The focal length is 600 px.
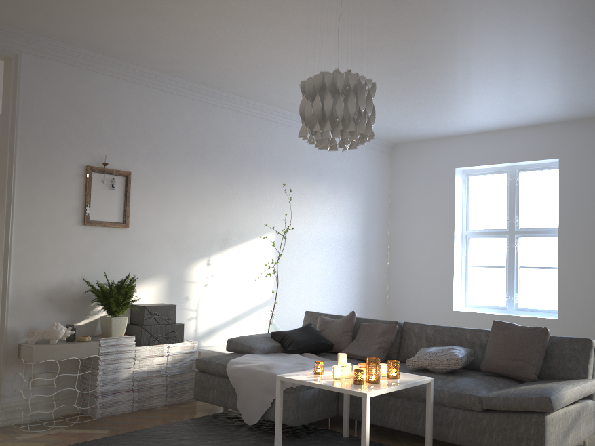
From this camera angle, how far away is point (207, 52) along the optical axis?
4.62 meters

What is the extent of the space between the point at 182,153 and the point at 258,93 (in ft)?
3.07

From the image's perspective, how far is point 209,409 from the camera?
4815 millimetres

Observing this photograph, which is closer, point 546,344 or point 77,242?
point 546,344

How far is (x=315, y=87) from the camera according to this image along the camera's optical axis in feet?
8.70

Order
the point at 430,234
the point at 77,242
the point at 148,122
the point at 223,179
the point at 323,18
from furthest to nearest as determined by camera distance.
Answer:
the point at 430,234 → the point at 223,179 → the point at 148,122 → the point at 77,242 → the point at 323,18

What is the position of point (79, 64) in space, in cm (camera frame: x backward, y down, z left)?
(-467, -123, 169)

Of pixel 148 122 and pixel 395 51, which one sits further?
pixel 148 122

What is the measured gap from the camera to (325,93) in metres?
2.69

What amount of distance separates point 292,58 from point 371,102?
2.17m

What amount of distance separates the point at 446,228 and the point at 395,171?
107 centimetres

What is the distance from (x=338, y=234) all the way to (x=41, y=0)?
420 centimetres

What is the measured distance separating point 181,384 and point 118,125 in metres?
2.21

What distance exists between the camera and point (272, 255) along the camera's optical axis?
20.4 feet

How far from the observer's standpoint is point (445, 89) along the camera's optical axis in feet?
17.8

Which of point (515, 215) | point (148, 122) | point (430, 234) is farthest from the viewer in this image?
point (430, 234)

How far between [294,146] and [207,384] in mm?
2891

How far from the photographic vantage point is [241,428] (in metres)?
4.28

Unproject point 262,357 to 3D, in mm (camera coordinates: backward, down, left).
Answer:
(-4657, 1048, 269)

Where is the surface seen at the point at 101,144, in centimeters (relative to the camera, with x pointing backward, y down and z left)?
(-481, -63, 157)

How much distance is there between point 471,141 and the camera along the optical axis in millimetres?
7168

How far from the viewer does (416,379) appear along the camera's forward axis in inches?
144

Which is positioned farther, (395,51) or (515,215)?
(515,215)
